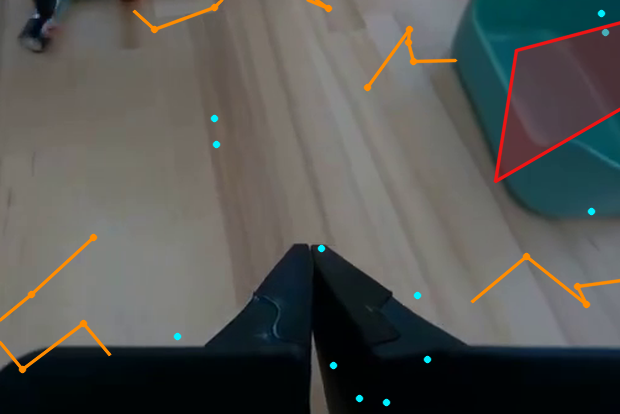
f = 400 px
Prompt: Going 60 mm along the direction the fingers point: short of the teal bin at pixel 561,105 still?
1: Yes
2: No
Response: 1

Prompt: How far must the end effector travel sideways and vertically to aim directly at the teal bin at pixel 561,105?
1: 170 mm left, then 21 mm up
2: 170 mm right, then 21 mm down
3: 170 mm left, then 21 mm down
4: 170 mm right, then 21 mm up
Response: 4

